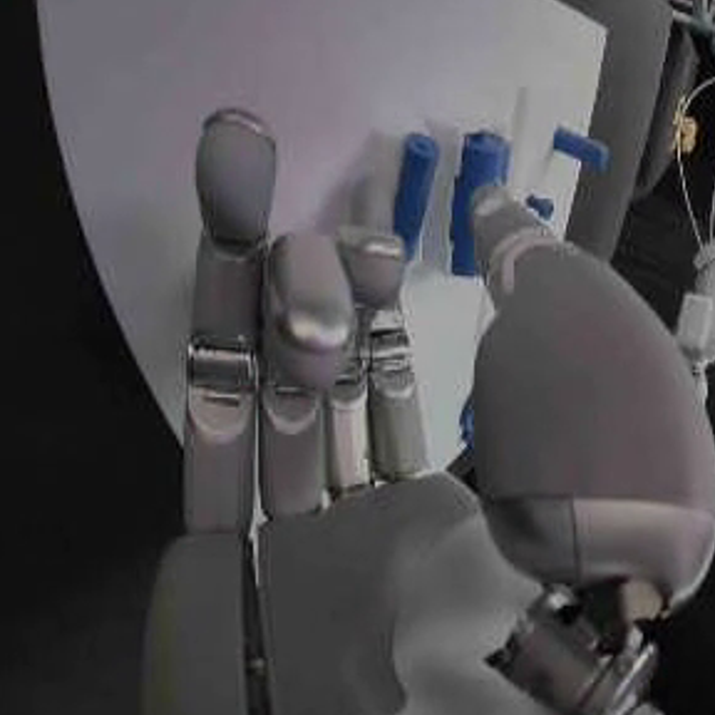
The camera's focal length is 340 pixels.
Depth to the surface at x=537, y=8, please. Maybe 5.2 inches.
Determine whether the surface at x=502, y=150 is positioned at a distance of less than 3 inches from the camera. no
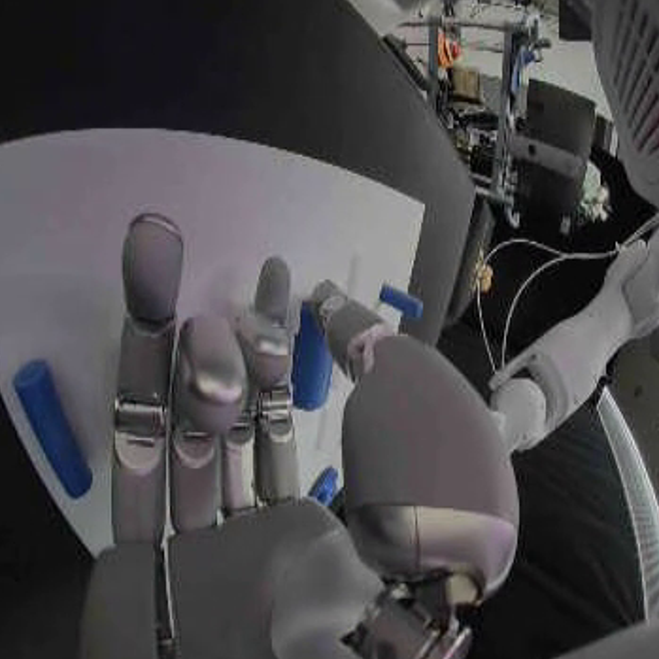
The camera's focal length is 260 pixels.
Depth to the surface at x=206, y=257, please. Maybe 4.2 inches.
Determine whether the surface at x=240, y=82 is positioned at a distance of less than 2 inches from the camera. no
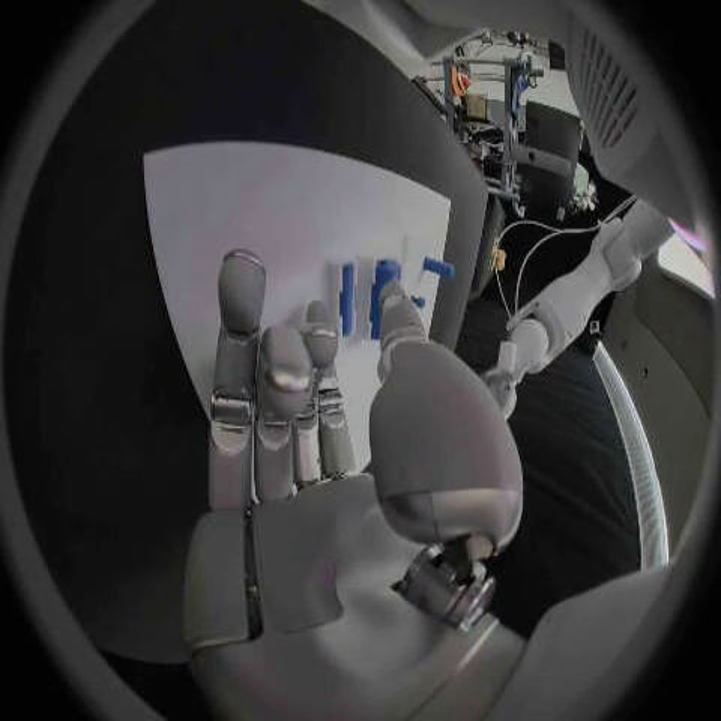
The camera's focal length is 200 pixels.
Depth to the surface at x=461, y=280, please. Maybe 19.9 inches.
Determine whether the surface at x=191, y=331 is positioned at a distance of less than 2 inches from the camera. no
